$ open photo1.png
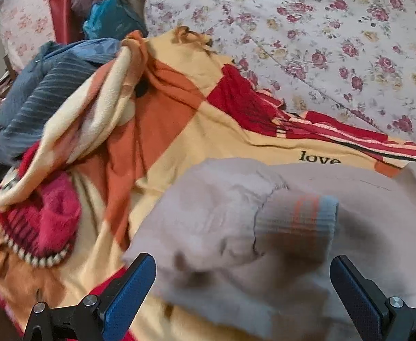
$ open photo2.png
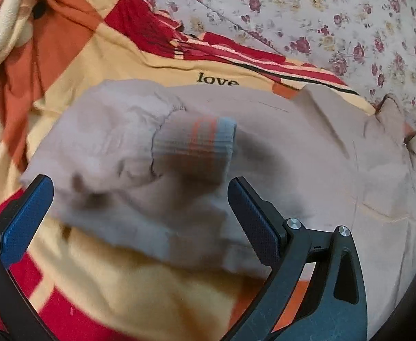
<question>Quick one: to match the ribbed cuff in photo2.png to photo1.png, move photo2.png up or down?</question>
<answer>down</answer>
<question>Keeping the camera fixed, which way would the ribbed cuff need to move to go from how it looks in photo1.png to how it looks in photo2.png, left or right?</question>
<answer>left</answer>
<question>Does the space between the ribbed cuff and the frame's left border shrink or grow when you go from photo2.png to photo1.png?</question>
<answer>grow</answer>
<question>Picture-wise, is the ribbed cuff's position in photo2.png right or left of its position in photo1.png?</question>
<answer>left</answer>
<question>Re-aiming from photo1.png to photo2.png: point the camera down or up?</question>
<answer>down</answer>
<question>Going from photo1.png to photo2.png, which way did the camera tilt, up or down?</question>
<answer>down</answer>
